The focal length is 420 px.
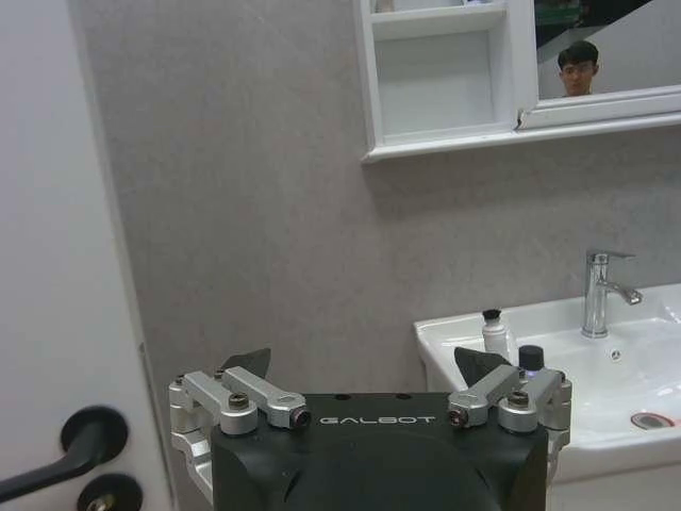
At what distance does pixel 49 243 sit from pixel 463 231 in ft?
2.562

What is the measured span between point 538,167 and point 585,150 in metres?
0.113

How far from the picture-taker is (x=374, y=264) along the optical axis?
0.919m

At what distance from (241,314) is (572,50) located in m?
0.859

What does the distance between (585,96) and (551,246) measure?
0.320 metres

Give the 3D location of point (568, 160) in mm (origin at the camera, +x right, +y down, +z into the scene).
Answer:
(495, -225, 917)

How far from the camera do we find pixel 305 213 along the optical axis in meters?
0.891

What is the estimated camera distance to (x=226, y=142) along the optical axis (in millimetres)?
856

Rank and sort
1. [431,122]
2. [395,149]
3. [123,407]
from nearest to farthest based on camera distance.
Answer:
[123,407], [395,149], [431,122]

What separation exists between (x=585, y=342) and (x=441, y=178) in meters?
0.468

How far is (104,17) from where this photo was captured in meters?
0.802

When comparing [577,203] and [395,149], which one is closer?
[395,149]

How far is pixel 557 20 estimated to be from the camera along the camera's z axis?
0.788 meters

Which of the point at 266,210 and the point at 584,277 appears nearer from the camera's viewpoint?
the point at 266,210

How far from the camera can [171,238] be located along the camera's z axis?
877mm

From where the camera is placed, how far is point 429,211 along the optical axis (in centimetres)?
91.0

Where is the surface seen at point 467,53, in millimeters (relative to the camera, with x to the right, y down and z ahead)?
(257, -434, 865)

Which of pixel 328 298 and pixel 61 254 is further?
pixel 328 298

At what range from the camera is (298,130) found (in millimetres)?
864

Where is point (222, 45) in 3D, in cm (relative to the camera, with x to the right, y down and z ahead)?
(-24.2, -43.2, 82.6)

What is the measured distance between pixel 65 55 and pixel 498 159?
813 mm

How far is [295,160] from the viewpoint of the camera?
0.873m

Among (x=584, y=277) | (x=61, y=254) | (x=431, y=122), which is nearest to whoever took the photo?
(x=61, y=254)
